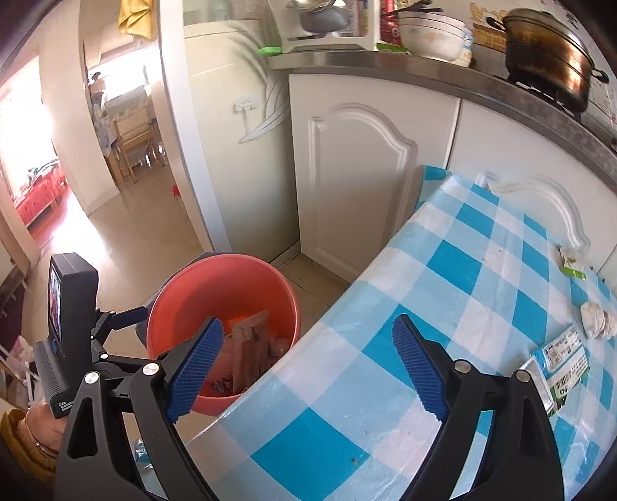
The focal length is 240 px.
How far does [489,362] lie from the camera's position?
0.144 m

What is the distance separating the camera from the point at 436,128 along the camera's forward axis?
0.336m

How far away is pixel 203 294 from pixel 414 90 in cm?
51.3

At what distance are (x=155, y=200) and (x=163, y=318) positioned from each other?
166.0 centimetres

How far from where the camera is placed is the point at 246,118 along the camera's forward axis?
547 mm

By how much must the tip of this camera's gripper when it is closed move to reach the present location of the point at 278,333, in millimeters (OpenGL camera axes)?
(-59, -109, -295)

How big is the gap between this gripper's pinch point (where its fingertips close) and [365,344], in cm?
6.5

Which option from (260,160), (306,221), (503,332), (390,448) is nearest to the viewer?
(390,448)

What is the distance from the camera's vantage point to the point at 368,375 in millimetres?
152

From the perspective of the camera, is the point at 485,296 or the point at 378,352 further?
the point at 485,296

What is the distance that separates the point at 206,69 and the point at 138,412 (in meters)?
0.618

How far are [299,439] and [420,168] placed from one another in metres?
0.467

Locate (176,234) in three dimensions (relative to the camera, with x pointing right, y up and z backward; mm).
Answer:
(-773, 124, -1212)

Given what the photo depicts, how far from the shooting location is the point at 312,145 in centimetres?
56.2

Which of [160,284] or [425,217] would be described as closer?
[425,217]

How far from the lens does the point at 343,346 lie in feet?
0.553

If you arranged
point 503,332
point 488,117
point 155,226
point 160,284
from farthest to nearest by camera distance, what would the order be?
1. point 155,226
2. point 160,284
3. point 488,117
4. point 503,332

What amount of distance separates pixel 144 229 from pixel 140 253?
0.802 feet

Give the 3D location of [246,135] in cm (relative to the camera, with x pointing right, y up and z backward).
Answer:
(-17.6, 32.9, -57.7)

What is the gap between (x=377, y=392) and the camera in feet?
0.467

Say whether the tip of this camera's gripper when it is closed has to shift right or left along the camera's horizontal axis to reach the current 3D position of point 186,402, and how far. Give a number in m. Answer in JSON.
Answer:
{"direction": "left", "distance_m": 0.047}

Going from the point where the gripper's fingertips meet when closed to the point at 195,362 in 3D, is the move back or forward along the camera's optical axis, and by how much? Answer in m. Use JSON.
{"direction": "back", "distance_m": 0.049}

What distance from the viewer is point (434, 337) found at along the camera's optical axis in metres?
0.167

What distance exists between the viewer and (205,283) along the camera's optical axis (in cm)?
35.8

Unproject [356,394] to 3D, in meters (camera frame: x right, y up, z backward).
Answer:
(0.032, -0.097, -0.143)

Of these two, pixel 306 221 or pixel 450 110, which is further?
pixel 306 221

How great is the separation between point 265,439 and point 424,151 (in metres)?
0.480
